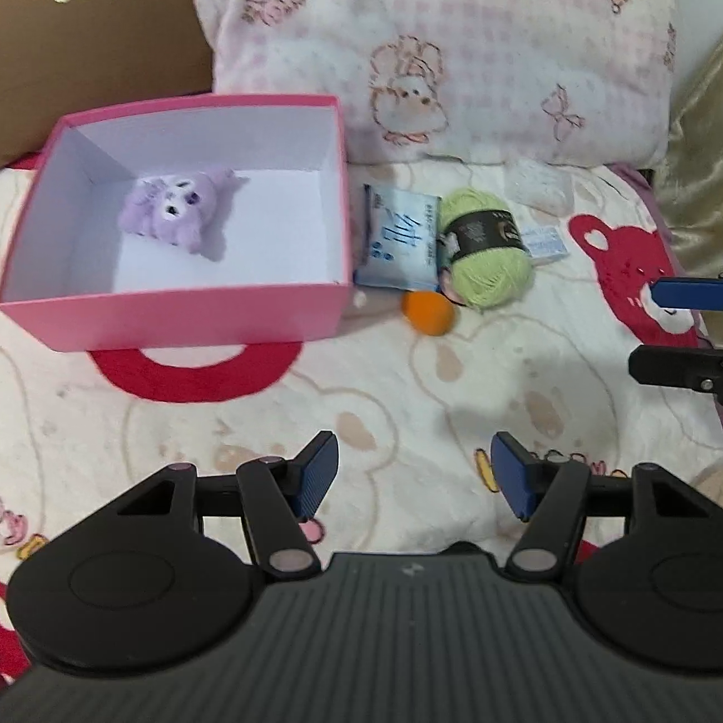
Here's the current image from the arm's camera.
Question: Seen from the camera, in which direction would pushing the purple plush toy sideways first bring it nearer to the blue tissue pack: right or left?
Answer: right

Question: As a shutter curtain closes across the frame starting from the right, which is hidden last, the blue tissue pack or the purple plush toy?
Answer: the purple plush toy

Question: In a per-half count of items, which half's total, left or right, does the green yarn ball at 486,256 add to?
Answer: right

Question: Rotate the picture 90 degrees anticlockwise: which edge, bottom or top, is the green yarn ball at 486,256 now closer to?
Answer: top

